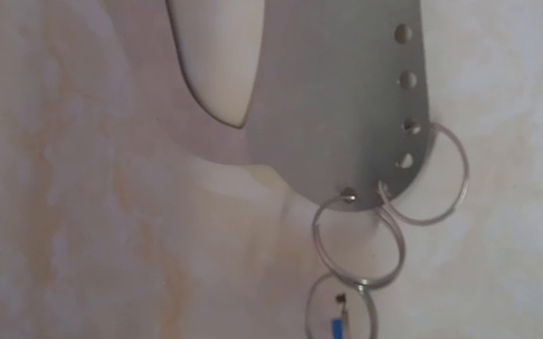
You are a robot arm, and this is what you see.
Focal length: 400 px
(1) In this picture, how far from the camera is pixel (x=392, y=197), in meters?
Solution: 0.105
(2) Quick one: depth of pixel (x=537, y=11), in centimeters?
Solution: 7.8
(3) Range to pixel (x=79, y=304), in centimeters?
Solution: 16.1
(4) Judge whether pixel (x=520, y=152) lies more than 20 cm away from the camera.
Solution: no
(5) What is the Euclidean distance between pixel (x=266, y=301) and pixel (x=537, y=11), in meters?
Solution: 0.108
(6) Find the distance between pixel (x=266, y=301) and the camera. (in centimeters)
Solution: 13.2
